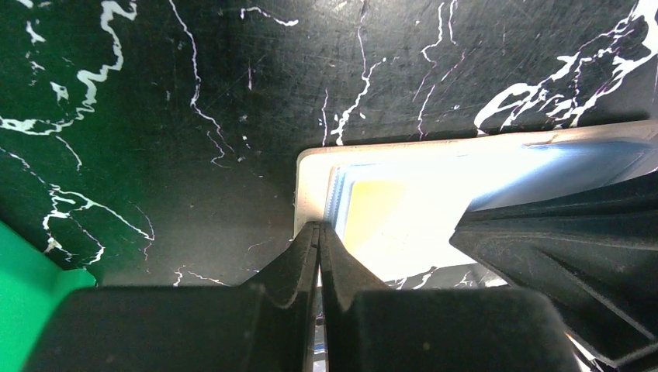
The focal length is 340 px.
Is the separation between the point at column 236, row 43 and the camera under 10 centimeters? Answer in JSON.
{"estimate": true}

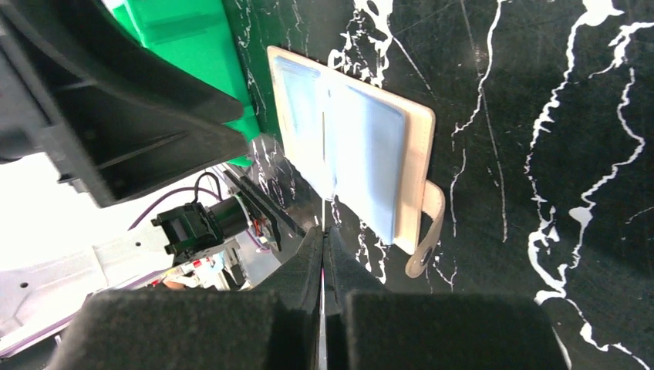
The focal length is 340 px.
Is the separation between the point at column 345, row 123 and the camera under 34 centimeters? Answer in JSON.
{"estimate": true}

